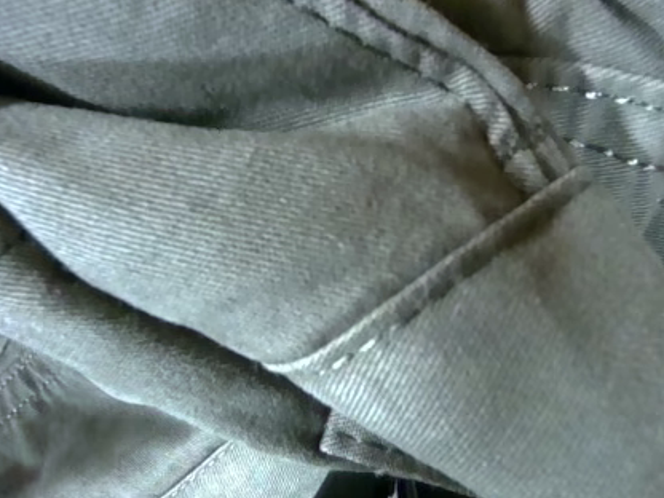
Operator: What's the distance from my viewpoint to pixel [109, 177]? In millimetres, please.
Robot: Approximately 72 mm.
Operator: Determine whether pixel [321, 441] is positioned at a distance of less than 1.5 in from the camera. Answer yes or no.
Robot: No.
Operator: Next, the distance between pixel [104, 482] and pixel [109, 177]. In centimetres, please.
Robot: Approximately 11.4 cm.
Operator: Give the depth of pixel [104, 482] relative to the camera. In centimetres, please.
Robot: Approximately 15.2 cm.
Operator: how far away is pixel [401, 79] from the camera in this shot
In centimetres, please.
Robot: Approximately 7.4 cm.
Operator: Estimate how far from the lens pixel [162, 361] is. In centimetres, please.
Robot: Approximately 8.1 cm.
